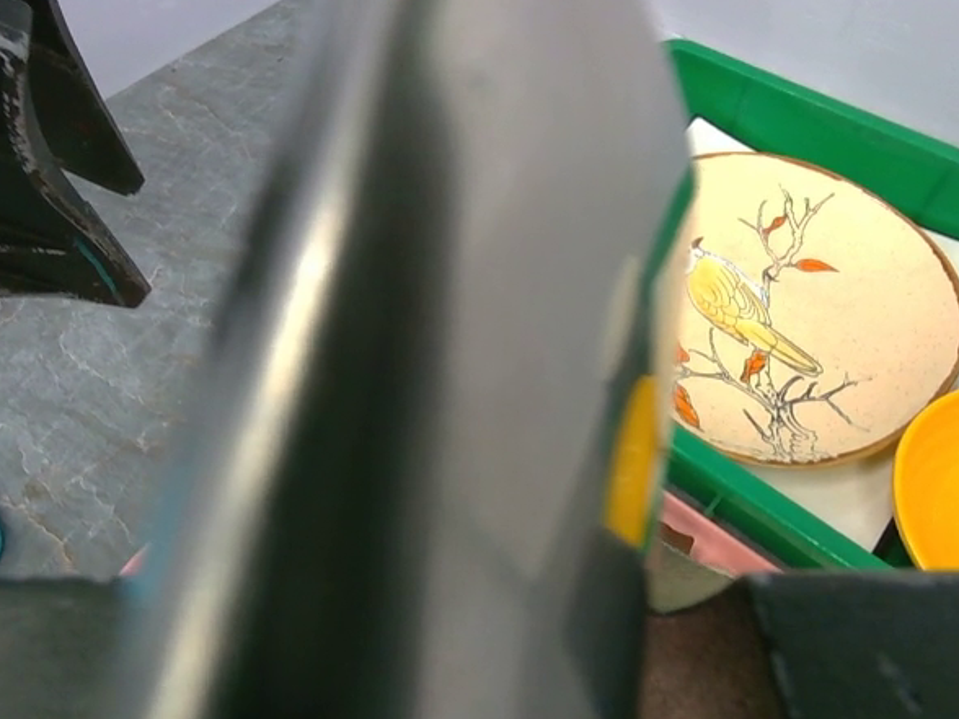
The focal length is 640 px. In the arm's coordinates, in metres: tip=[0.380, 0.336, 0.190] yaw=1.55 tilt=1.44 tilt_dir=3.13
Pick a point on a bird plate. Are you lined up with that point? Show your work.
Bird plate: at (822, 325)
Spot straight below the gripper: (503, 614)
Gap right in the picture ~ 0.171 m
Gap up in the picture ~ 0.141 m
Picture right, in the arm's axes = (cos(yaw), sin(yaw)) = (cos(1.55), sin(1.55)) = (0.021, 1.000)
Picture up, in the arm's axes = (-sin(yaw), cos(yaw)) = (-1.000, 0.021)
Move = gap right * picture right + gap up * picture up = 0.171 * (0.021, 1.000) + 0.141 * (-1.000, 0.021) = (-0.137, 0.174) m
New position = tip + move = (0.380, 0.336) + (-0.137, 0.174) = (0.243, 0.510) m
Length of the move = sqrt((-0.137)**2 + 0.174**2) = 0.221 m
Lined up (within 0.02 m)? 0.221 >= 0.02, so no
